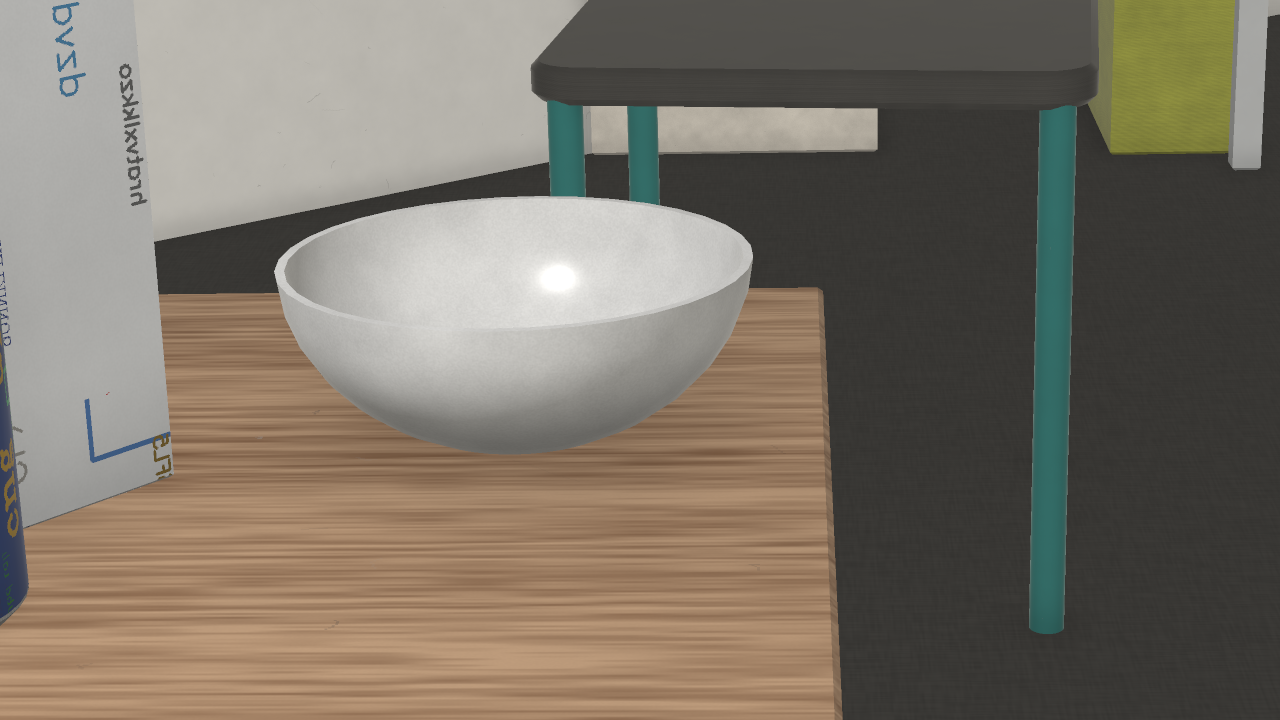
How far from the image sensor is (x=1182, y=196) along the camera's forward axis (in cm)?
344.3

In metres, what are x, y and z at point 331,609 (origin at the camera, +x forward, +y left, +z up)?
(0.723, 0.082, -0.066)

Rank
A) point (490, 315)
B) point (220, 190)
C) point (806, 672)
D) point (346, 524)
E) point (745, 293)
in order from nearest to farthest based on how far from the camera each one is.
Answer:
point (806, 672) → point (346, 524) → point (745, 293) → point (490, 315) → point (220, 190)

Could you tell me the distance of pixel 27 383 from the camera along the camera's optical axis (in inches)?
30.45

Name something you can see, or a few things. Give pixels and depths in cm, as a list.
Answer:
- bowl (515, 287): 91.1 cm

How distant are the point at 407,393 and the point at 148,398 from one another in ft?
0.258

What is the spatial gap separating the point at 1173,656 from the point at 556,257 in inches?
52.85

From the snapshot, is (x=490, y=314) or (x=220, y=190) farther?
(x=220, y=190)

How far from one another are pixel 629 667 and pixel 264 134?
110.31 inches

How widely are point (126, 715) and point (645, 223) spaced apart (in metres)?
0.297

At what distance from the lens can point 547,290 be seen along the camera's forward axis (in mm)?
910

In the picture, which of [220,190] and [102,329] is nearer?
[102,329]

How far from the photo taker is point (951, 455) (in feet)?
8.489

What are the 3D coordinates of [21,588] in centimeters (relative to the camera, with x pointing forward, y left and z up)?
(72.1, 16.3, -6.0)

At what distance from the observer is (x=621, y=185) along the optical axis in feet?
11.699

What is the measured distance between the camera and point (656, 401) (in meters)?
0.816

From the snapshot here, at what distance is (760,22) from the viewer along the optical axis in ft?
7.391

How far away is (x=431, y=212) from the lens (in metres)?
0.906
